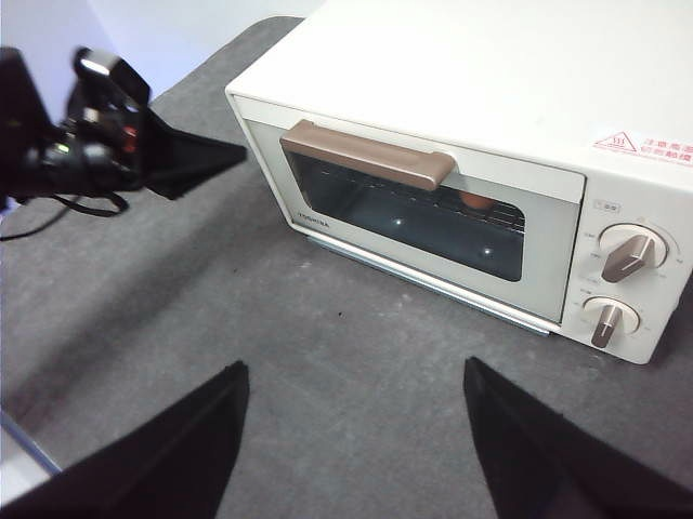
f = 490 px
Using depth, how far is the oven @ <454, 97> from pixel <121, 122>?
10.0 inches

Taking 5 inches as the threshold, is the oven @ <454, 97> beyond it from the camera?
yes

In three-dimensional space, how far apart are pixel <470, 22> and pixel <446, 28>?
0.8 inches

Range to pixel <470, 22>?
15.4 inches

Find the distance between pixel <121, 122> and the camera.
15.1 inches

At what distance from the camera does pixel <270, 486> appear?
15.5 inches

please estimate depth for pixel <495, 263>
18.1 inches

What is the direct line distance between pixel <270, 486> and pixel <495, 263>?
10.9 inches

